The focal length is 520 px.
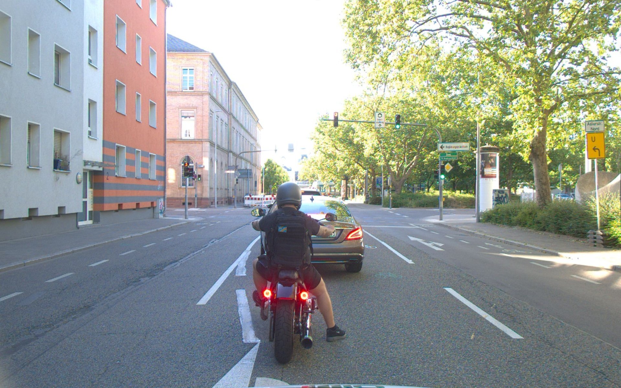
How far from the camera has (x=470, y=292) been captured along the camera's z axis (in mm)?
8206

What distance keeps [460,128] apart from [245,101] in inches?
1277

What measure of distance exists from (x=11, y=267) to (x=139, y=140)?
1624 cm

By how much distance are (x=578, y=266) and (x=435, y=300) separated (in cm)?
571

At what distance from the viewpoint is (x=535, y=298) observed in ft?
25.8

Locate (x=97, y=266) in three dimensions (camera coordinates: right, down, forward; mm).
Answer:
(-4706, 1550, 11247)

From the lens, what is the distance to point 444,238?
18.5m

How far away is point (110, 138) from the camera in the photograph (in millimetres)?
22415

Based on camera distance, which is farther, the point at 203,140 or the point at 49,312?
the point at 203,140

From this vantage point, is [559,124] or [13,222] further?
[559,124]

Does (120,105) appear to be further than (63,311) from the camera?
Yes

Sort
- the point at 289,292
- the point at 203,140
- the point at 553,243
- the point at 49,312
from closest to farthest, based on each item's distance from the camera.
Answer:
1. the point at 289,292
2. the point at 49,312
3. the point at 553,243
4. the point at 203,140

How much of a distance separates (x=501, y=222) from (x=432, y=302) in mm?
17963

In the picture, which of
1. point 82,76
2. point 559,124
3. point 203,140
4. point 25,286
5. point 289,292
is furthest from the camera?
point 203,140

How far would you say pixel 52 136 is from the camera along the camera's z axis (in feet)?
56.5

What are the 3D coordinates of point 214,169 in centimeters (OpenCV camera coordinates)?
(-993, -196, 5119)

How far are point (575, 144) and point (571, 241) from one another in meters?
6.80

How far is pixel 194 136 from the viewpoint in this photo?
4861cm

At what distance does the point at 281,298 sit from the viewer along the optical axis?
14.5ft

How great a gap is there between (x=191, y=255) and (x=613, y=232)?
1162 centimetres

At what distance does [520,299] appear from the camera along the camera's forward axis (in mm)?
7726

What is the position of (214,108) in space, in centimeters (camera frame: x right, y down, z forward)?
(-993, -778, 5149)

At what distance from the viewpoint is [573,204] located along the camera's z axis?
1769 cm
